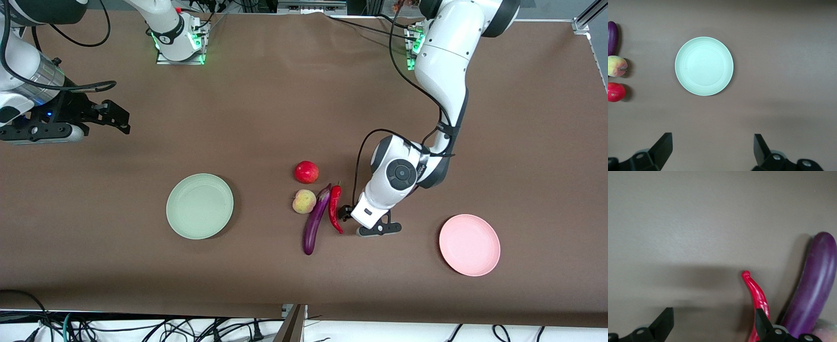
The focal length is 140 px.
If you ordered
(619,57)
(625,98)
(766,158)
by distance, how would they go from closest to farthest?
(766,158) < (619,57) < (625,98)

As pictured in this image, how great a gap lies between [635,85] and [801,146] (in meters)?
0.74

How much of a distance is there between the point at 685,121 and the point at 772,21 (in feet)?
1.74

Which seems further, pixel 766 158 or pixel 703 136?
pixel 703 136

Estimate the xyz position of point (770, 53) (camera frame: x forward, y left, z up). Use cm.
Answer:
(53.7, -18.3, 12.7)

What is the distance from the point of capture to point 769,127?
57.0cm

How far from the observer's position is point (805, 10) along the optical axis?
514 millimetres

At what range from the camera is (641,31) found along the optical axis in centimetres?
54.7

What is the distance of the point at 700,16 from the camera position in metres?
0.53

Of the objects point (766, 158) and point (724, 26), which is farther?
point (724, 26)

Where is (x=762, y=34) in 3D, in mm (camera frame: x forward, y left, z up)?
(530, -148, 200)

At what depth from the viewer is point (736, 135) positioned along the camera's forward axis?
57.9cm

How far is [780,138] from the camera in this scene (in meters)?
0.57

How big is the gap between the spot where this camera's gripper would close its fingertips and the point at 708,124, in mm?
431

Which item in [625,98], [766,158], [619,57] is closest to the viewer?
[766,158]

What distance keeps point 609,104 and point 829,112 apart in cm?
91.6

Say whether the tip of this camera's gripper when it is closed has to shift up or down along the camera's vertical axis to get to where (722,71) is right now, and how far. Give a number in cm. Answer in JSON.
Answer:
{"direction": "up", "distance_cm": 11.9}

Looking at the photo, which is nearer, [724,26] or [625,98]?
[724,26]

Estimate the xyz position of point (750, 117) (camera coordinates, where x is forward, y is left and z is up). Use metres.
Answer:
(0.569, -0.109, -0.131)

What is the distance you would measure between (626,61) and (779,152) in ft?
2.43

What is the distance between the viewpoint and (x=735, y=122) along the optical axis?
573mm

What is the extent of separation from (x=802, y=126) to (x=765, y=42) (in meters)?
0.37

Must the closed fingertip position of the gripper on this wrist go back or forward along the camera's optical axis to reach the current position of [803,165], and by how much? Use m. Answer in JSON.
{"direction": "back", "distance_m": 0.071}

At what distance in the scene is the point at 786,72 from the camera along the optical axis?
1.781 feet

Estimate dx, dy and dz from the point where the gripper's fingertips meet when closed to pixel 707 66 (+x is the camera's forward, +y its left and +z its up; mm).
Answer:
(384, 54, 138)

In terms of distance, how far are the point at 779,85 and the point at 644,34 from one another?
57.7 cm

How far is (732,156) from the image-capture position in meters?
0.59
